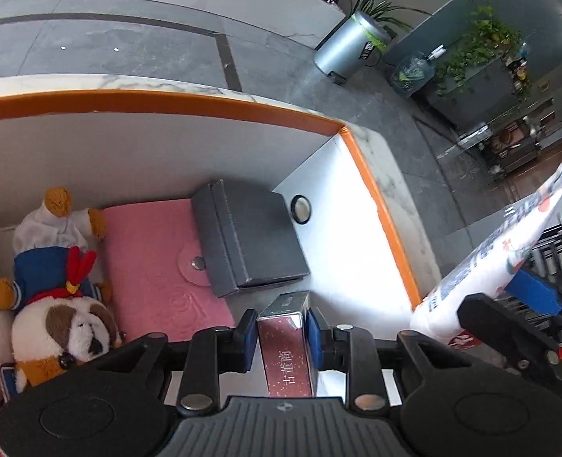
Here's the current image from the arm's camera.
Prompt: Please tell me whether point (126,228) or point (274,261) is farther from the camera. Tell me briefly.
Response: Of the two, point (126,228) and point (274,261), the farther is point (274,261).

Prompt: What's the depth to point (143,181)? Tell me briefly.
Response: Point (143,181) appears at a camera distance of 16.3 cm.

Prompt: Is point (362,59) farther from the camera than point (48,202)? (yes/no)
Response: Yes.

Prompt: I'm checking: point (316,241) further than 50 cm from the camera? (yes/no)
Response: No.

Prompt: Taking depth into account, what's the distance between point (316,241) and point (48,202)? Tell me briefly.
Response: The straight-line distance between point (316,241) and point (48,202) is 18.0 cm.

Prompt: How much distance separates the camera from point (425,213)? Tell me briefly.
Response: The z-distance from the camera to point (425,213) is 146.2 cm.

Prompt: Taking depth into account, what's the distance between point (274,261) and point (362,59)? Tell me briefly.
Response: Point (274,261) and point (362,59) sit about 153.6 cm from each other.

